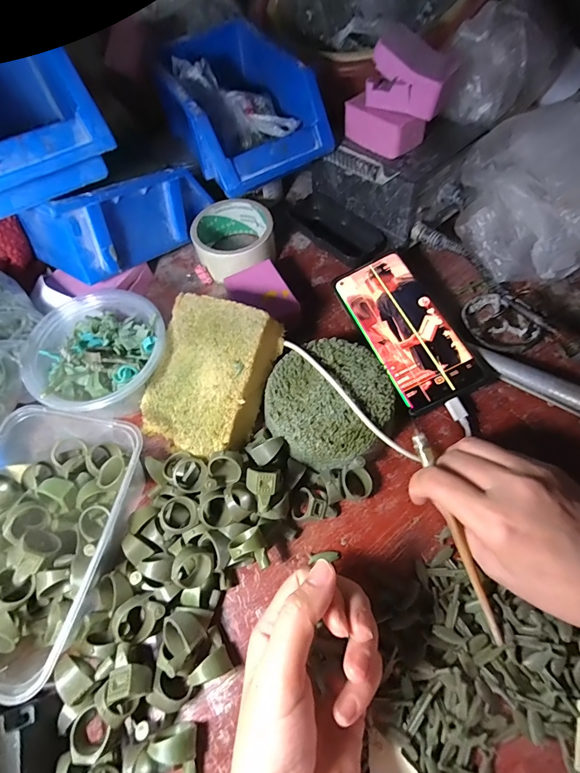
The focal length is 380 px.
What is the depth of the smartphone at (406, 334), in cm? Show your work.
Edges: (371, 262), (456, 397)
Real size parallel to the image plane ~ 15.0 cm
Size in the image = sqrt((456 - 371)**2 + (397 - 262)**2) = 160 px
Depth = focal length * real size / size in the image = 380 * 15.0 / 160 = 35.6 cm
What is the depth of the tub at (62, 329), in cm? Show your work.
Edges: (20, 351), (164, 351)
Real size parallel to the image plane ~ 12.4 cm
Size in the image = 164 - 20 = 144 px
Depth = focal length * real size / size in the image = 380 * 12.4 / 144 = 32.7 cm
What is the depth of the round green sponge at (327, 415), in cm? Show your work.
Edges: (329, 338), (329, 470)
Real size parallel to the image plane ~ 10.8 cm
Size in the image = 470 - 338 = 132 px
Depth = focal length * real size / size in the image = 380 * 10.8 / 132 = 31.1 cm
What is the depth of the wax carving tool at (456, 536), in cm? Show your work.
Edges: (417, 435), (503, 644)
Real size parallel to the image plane ~ 15.2 cm
Size in the image = sqrt((503 - 417)**2 + (644 - 435)**2) = 226 px
Depth = focal length * real size / size in the image = 380 * 15.2 / 226 = 25.6 cm
